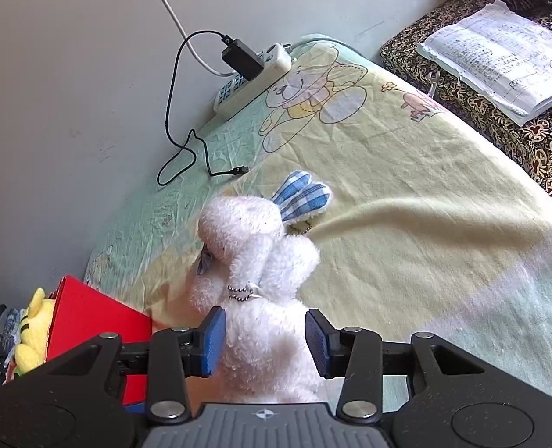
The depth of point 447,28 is 18.6 inches.
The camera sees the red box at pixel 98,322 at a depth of 12.7 inches.
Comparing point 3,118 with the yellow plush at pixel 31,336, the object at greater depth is point 3,118.
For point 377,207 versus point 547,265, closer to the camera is point 547,265.
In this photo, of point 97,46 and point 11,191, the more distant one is point 11,191.
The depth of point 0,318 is 27.8 inches.
